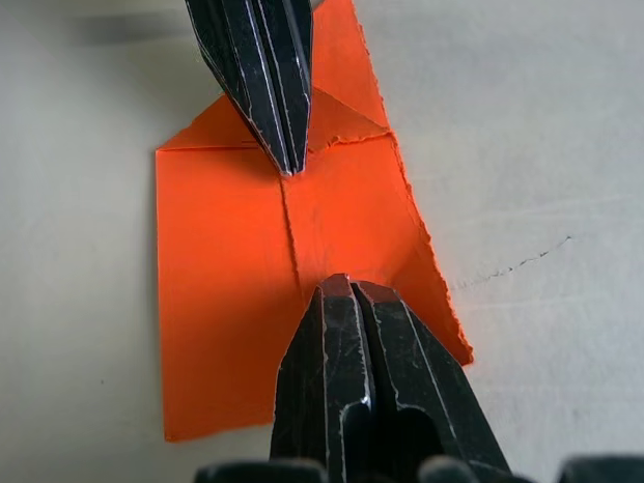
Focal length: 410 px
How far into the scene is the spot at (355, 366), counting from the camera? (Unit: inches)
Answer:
2.5 in
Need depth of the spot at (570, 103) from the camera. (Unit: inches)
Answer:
5.6 in
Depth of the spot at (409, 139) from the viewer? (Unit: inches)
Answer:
5.1 in
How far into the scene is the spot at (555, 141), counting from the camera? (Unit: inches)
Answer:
5.3 in
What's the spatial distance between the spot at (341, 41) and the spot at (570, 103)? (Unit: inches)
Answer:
3.3 in
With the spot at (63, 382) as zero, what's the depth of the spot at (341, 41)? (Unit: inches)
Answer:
2.0 in
